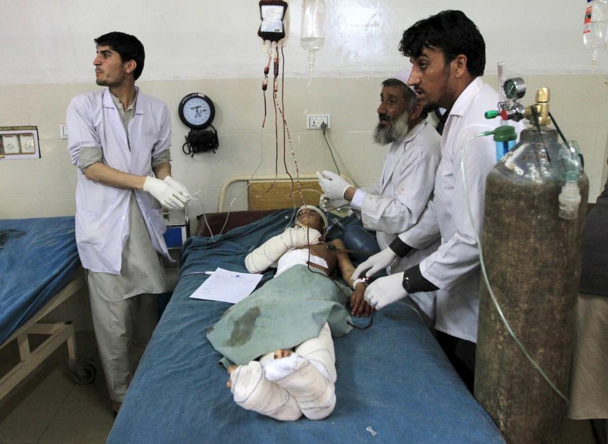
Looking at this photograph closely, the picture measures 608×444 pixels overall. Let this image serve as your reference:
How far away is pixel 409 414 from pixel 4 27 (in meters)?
3.05

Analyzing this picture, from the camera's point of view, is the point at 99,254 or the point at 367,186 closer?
the point at 99,254

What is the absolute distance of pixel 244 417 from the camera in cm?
124

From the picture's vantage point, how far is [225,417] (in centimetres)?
124

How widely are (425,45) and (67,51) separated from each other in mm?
2273

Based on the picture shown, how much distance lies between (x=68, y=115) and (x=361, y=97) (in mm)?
1688

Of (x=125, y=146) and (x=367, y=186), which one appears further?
(x=367, y=186)

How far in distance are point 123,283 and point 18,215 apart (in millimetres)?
1239

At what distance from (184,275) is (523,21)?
8.33 ft

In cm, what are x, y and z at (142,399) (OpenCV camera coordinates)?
(-44, 48, 132)

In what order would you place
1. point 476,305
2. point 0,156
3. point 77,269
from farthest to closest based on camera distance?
point 0,156 → point 77,269 → point 476,305

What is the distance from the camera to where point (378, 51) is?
302 cm

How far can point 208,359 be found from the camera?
1.52 m

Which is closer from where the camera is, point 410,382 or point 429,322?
point 410,382

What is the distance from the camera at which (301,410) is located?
1.24m

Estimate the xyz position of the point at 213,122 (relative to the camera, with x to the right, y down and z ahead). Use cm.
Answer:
(-57, -62, 301)

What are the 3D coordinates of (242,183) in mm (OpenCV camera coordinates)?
(-394, -247, 3115)

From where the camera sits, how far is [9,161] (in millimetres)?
2930

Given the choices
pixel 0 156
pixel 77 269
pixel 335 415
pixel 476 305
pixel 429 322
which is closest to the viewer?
pixel 335 415

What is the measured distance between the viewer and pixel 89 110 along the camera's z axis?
2.19 metres

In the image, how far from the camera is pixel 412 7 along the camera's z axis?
9.73ft

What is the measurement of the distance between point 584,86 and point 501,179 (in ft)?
8.29

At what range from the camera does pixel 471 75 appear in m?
1.54
